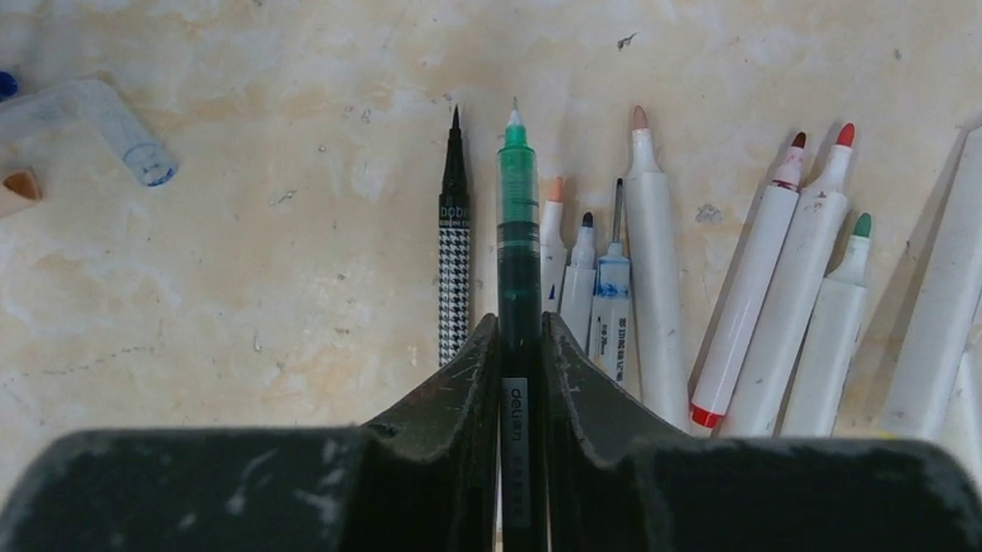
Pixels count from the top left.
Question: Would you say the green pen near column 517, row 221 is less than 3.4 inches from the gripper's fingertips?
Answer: Yes.

